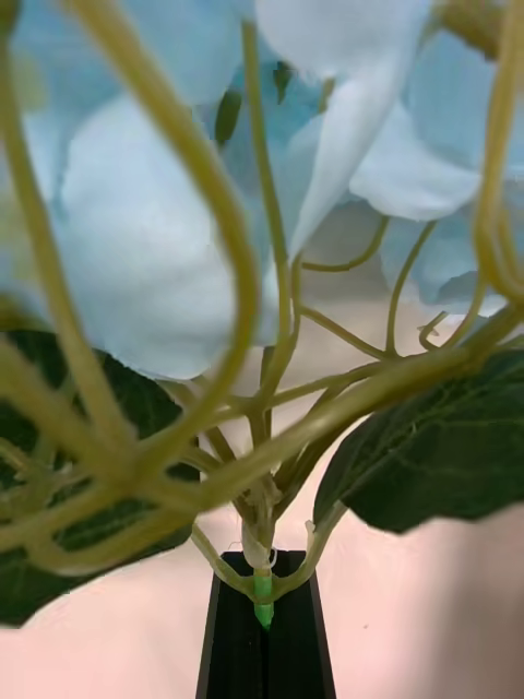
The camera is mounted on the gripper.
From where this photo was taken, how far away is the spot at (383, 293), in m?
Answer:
0.11 m
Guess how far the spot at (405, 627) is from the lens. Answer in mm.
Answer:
135 mm
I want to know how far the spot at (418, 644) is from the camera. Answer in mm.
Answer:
137 mm
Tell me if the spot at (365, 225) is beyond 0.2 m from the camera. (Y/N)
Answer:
N
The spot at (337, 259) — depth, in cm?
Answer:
11 cm
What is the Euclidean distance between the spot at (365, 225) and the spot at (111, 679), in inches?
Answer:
6 in
